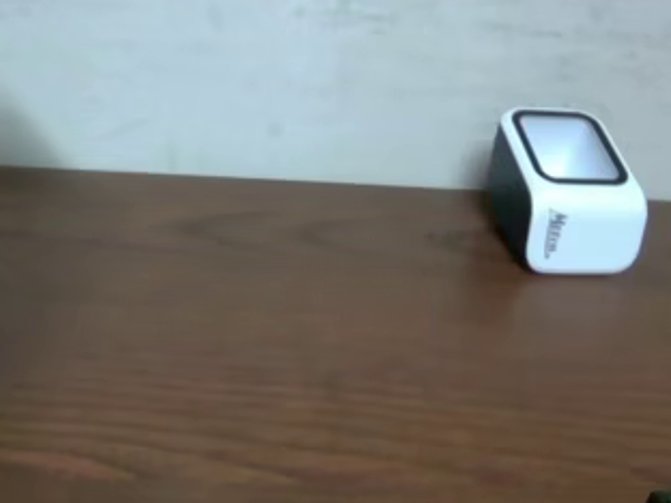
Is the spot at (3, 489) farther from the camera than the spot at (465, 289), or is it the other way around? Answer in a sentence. I'd go with the spot at (465, 289).
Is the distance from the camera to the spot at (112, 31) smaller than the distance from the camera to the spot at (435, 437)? No
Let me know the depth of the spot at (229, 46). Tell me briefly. Maybe 22.1 inches.
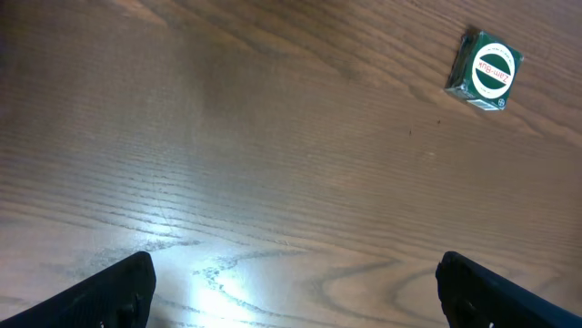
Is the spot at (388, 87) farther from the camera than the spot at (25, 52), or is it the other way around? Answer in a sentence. I'd go with the spot at (388, 87).
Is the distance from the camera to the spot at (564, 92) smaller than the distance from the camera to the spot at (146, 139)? No
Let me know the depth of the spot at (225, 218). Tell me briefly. Maybe 11.1 inches.
